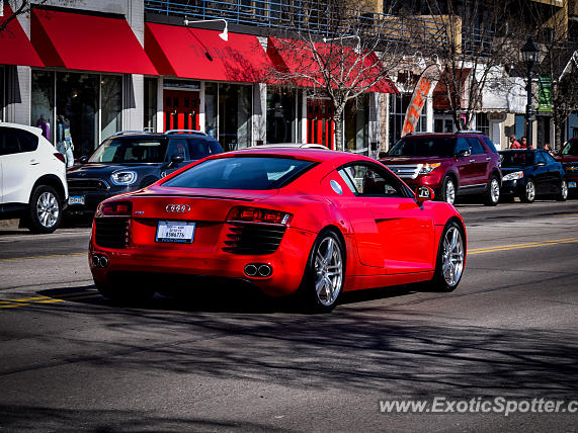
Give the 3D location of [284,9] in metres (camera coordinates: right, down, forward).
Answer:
(-0.14, -7.22, 39.03)

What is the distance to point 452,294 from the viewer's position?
1111cm

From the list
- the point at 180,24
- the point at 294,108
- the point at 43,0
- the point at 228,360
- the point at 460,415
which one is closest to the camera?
the point at 460,415

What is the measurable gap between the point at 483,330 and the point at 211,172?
9.16ft

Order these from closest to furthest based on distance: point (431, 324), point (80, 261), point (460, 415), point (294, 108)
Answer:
point (460, 415) → point (431, 324) → point (80, 261) → point (294, 108)

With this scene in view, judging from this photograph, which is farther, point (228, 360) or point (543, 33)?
point (543, 33)

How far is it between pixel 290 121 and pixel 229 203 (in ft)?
102

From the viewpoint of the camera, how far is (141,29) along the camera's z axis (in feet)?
104

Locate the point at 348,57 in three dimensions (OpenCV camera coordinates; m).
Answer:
(2.00, -5.33, 37.39)

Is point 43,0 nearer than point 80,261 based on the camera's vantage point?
No

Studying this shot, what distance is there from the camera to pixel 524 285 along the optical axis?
11.9 m

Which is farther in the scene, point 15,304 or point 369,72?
point 369,72

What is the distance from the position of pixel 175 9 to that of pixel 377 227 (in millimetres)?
25756

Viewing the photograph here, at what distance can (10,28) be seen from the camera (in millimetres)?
27544

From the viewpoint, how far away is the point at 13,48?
27.3m

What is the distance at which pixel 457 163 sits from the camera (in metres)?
28.9

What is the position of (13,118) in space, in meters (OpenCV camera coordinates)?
(-7.08, -2.51, 28.83)

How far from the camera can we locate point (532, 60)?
38.9 m

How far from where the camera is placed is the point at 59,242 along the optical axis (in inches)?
679

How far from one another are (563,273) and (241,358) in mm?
7002

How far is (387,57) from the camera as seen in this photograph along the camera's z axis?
1554 inches

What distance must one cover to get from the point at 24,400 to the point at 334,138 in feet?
106

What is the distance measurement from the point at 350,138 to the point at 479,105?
7891 millimetres
